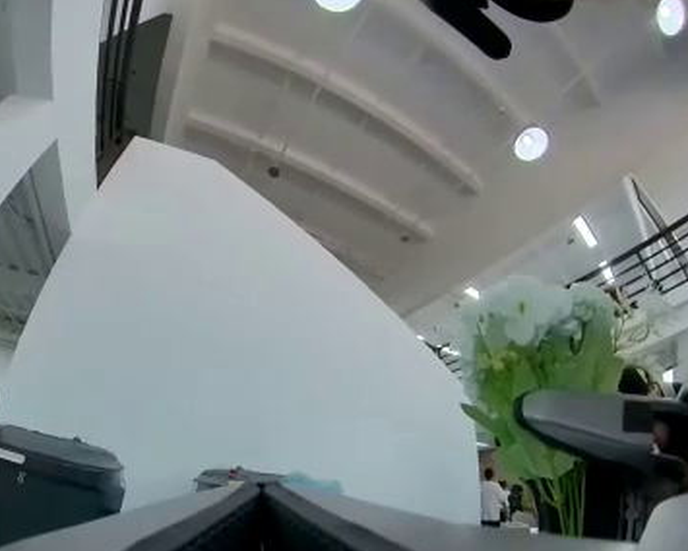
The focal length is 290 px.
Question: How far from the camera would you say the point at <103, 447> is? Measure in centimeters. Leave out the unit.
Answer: 91.1

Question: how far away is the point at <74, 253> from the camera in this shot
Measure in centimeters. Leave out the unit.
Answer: 132.9

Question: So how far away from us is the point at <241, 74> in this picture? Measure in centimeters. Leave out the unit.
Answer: 404.9

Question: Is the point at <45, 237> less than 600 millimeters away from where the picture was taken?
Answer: Nope.

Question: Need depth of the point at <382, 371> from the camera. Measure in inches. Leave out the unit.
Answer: 93.0

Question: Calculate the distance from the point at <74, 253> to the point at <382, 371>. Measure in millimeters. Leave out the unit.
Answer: 2411

